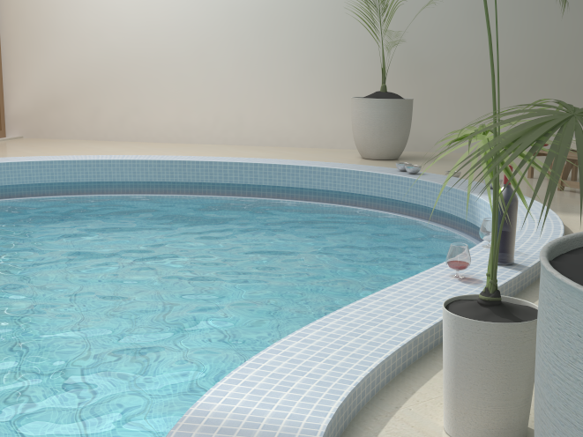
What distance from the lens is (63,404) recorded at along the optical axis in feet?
8.95

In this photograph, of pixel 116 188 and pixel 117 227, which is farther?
pixel 116 188

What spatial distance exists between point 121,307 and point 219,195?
358 centimetres

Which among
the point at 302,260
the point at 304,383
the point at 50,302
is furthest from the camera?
the point at 302,260

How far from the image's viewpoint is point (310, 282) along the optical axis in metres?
4.36

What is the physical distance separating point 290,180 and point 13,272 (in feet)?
10.1

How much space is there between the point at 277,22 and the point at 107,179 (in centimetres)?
321

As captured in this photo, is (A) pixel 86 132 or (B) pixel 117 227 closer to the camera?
(B) pixel 117 227

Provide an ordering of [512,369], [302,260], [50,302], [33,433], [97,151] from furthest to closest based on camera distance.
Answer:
1. [97,151]
2. [302,260]
3. [50,302]
4. [33,433]
5. [512,369]

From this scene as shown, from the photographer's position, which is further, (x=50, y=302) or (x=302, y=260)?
(x=302, y=260)

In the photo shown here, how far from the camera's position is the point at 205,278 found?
4.40 metres

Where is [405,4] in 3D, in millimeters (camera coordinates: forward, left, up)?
(8970, -1307, 2454)

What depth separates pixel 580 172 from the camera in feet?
4.74

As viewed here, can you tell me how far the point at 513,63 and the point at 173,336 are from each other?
6.63 meters

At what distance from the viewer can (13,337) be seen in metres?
3.42

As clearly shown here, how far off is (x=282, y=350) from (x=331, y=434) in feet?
1.65

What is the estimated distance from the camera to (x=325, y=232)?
5744 mm

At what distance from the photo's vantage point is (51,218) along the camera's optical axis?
6.10m

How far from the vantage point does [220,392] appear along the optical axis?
200 centimetres

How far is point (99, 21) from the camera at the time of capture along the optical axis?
9662 mm

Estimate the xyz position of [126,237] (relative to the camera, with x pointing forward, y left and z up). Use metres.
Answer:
(5.47, 1.14, -0.13)

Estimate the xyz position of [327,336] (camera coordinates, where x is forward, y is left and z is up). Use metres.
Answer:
(2.44, -0.11, -0.37)

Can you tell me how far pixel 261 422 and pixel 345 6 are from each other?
7868 millimetres
